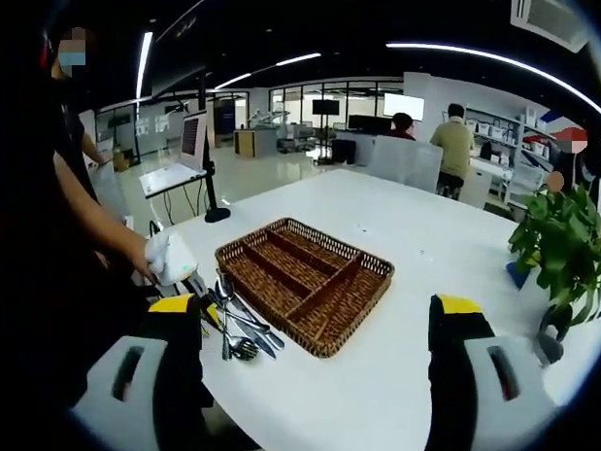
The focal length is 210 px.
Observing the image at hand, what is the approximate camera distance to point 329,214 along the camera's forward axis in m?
0.763

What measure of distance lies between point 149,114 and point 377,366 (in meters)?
6.825

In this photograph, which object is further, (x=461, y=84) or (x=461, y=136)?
(x=461, y=84)

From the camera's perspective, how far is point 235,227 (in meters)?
0.679

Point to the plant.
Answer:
(564, 249)

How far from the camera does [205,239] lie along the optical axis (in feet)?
1.996

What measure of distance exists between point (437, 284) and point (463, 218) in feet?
1.676

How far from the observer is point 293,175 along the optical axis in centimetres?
371.3

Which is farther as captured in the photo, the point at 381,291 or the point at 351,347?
the point at 381,291

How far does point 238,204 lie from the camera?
0.845 m

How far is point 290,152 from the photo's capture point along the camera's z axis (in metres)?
5.354

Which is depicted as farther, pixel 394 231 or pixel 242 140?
pixel 242 140

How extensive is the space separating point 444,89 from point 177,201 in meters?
6.059

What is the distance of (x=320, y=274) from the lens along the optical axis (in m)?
0.474

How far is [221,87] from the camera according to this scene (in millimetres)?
5016

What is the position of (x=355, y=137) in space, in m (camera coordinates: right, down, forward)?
(1.189, -1.893, 4.039)

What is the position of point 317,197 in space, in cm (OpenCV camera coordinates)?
(7.3, -12.3, 90.3)

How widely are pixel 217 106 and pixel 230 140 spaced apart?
1203 mm
